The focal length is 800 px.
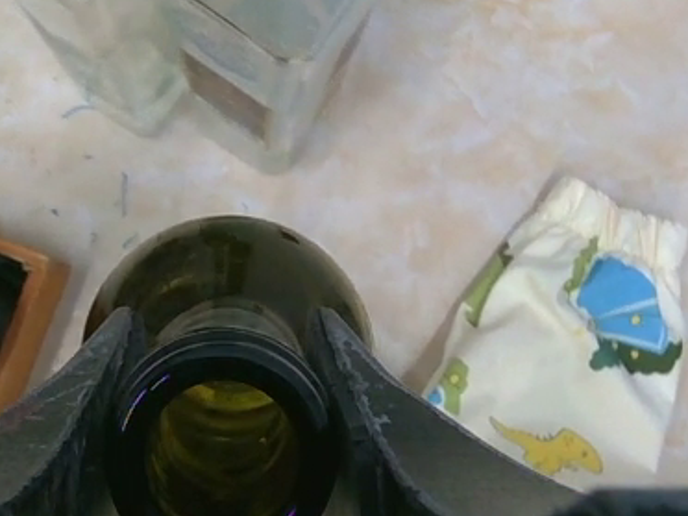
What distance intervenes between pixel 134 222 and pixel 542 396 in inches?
9.12

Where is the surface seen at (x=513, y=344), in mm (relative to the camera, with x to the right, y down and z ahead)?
(84, 44, 421)

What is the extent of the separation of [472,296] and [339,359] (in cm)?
32.9

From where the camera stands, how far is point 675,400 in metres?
0.453

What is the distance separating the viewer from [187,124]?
0.437 m

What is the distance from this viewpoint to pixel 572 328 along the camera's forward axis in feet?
1.397

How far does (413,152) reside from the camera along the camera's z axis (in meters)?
0.451

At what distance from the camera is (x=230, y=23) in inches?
9.74

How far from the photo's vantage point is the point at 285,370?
106 millimetres

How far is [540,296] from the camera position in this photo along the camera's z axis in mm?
427

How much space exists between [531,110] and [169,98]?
0.204 meters

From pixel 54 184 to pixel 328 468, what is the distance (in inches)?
15.13

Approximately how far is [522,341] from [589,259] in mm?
58

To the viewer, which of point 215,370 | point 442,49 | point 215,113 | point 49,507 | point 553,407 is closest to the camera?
point 49,507

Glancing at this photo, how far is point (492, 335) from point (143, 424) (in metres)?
0.348

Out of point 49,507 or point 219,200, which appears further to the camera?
point 219,200

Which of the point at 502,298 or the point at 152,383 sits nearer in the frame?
the point at 152,383

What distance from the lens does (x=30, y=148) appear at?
425 mm

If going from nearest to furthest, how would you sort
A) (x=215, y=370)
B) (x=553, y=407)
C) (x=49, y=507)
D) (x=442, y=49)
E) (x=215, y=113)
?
1. (x=49, y=507)
2. (x=215, y=370)
3. (x=215, y=113)
4. (x=553, y=407)
5. (x=442, y=49)

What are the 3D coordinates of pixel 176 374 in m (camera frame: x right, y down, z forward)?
(-0.022, 0.015, 0.105)

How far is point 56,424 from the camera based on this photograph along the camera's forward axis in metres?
0.083

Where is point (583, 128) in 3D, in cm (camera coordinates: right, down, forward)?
(13.3, -7.3, 46.5)

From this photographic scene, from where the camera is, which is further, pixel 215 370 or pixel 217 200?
pixel 217 200
